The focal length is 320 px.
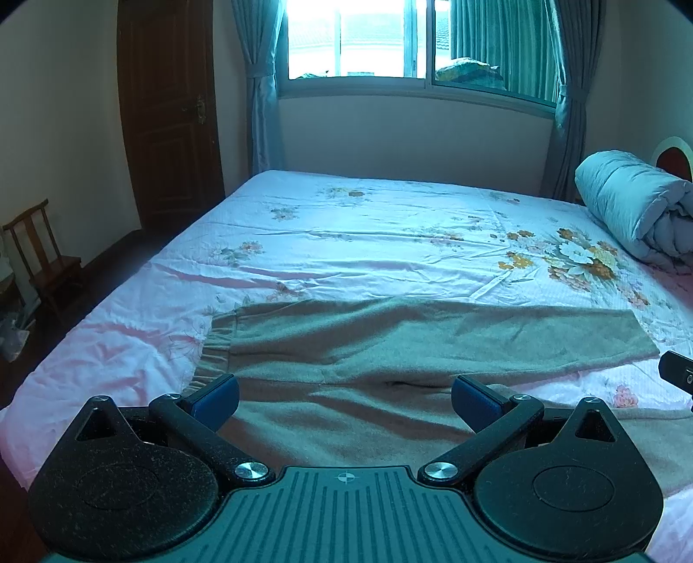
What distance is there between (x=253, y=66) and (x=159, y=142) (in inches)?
35.64

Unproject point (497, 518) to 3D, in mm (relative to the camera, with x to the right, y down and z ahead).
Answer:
(27, 40, 44)

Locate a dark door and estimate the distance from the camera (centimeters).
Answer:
(169, 113), 163.4 centimeters

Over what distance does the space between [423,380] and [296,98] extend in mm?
1706

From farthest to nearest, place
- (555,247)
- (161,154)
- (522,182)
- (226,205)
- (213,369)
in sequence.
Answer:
(161,154) → (522,182) → (226,205) → (555,247) → (213,369)

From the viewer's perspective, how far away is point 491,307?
22.54 inches

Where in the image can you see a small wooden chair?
(43,259)

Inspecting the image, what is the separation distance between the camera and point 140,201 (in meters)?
2.042

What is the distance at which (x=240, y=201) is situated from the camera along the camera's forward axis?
106.4cm

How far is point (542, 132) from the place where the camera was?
1418 millimetres

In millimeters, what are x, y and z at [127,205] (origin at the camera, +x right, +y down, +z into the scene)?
(-1682, -721, 2003)

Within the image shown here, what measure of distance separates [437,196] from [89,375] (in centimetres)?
118.1

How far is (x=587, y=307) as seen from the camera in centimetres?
56.5

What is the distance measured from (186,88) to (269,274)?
1732mm

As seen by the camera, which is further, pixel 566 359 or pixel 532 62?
pixel 532 62

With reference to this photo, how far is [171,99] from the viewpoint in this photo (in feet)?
5.178

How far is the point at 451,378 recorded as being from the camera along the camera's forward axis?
1.327 ft

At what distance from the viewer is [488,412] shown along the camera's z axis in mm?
103

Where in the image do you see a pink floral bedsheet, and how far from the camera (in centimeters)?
[368, 242], 80.5 centimeters

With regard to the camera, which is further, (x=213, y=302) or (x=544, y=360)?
(x=213, y=302)
